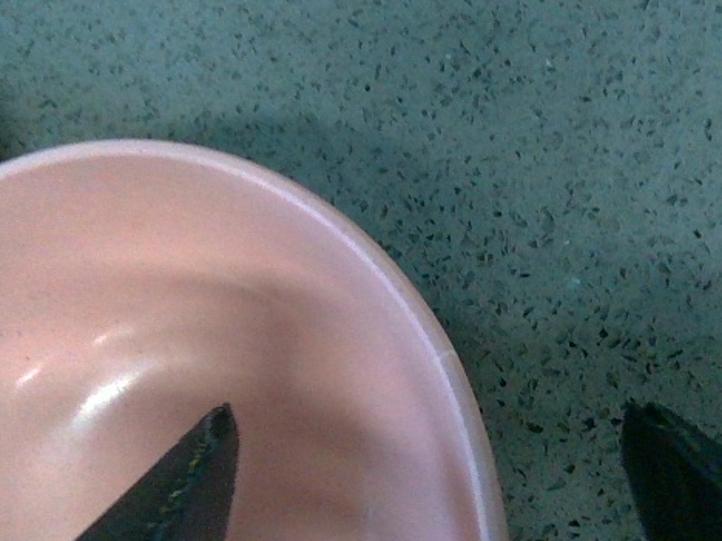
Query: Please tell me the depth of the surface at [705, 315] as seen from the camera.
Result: About 12.9 centimeters.
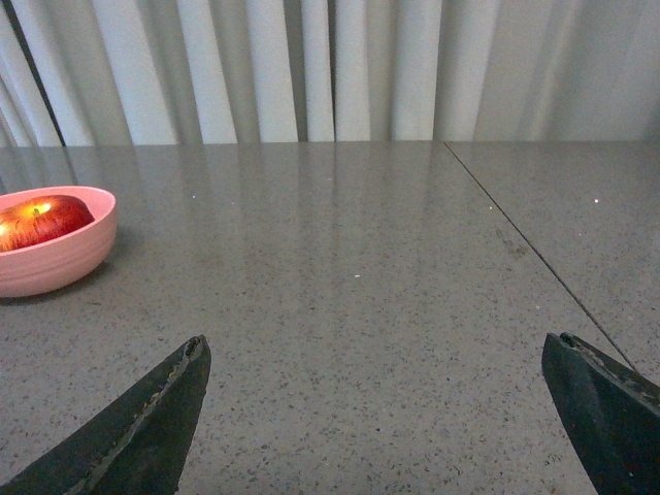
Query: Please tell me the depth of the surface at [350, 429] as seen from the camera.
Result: About 22.5 centimeters.
